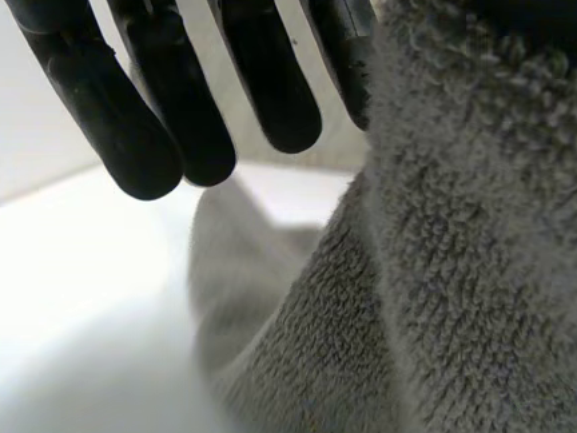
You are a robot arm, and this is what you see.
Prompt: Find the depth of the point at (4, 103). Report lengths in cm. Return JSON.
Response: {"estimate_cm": 44.2}

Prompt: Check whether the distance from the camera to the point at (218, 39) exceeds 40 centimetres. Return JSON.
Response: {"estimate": true}

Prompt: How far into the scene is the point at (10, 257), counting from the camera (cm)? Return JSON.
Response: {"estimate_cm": 34.1}

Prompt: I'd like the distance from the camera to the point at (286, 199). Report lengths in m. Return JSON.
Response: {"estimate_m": 0.511}

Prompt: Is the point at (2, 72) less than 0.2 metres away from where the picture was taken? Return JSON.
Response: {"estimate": false}

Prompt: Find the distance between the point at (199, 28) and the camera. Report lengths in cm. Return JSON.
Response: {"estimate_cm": 61.5}

